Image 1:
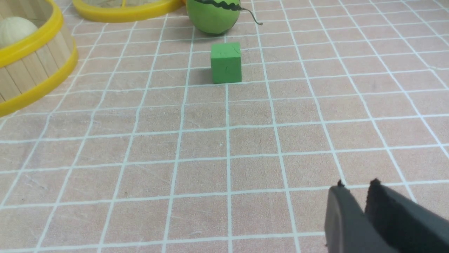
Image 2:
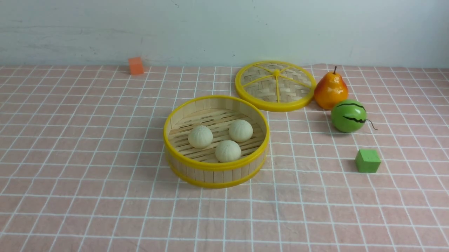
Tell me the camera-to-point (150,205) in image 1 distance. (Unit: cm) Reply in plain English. That's 26.4cm.
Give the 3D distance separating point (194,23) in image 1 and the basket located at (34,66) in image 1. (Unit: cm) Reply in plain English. My estimate is 20.6cm.
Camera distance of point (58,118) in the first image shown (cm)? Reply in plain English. 35.3cm, roughly.
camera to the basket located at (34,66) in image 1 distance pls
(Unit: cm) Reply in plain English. The depth is 36.5cm.
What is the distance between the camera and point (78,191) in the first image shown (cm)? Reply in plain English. Close to 27.9cm.
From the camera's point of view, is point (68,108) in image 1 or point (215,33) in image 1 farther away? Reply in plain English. I'd go with point (215,33) in image 1.
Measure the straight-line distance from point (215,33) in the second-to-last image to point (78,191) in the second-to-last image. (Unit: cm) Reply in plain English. roughly 28.5cm
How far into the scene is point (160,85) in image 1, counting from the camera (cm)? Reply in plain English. The depth is 38.6cm.
